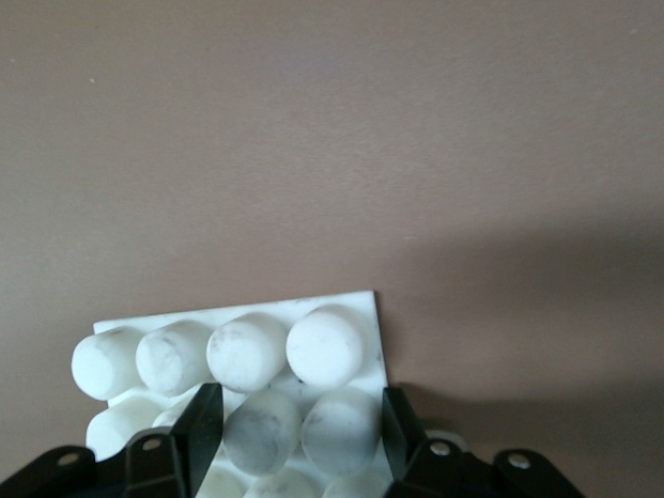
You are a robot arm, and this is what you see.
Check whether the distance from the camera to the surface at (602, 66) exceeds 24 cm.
No.
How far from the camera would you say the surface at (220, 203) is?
17.3 cm.
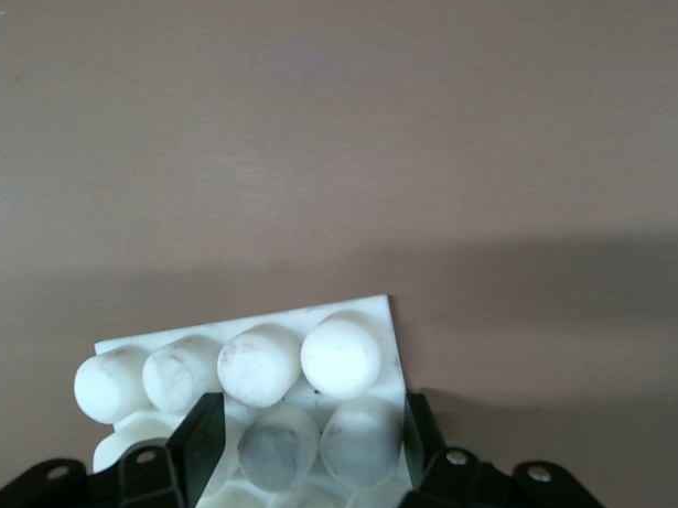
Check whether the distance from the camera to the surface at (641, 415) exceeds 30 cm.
No.
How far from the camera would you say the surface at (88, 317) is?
18.7 cm.
